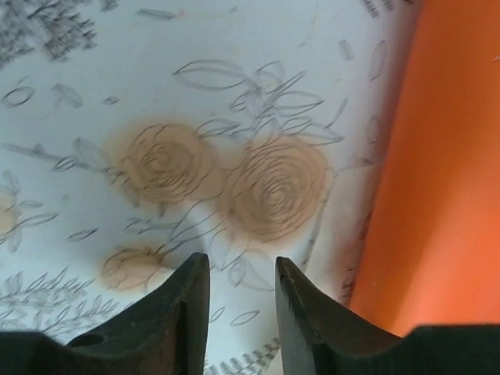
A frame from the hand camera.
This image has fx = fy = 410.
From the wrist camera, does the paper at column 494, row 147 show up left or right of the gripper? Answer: right
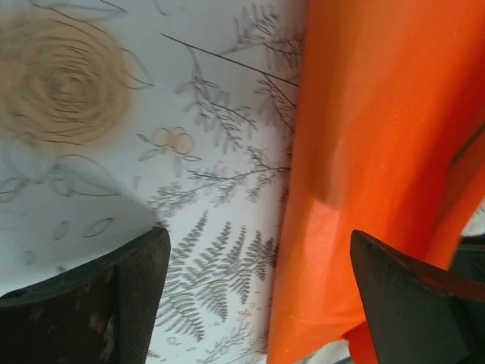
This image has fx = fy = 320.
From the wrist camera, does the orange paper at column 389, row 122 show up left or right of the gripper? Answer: right
